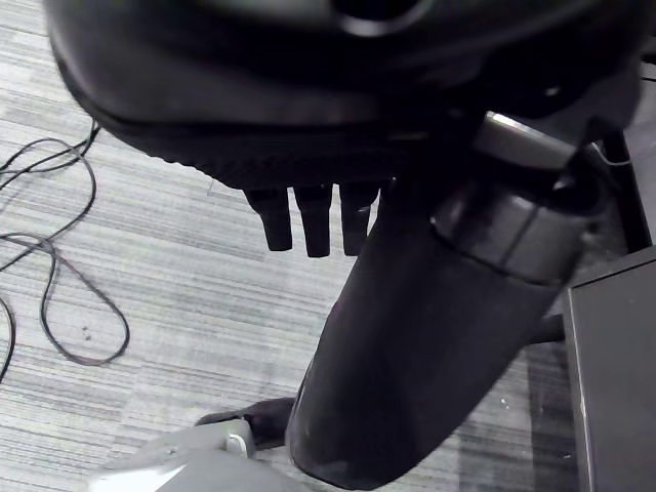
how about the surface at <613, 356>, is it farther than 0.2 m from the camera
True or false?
true
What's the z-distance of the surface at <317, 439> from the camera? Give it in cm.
8.2 cm.
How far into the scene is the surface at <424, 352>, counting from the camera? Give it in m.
Its depth is about 0.064 m.
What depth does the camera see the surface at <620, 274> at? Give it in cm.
36.7 cm.
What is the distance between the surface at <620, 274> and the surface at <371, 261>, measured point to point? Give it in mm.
~439 mm
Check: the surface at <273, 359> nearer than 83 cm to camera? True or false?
true
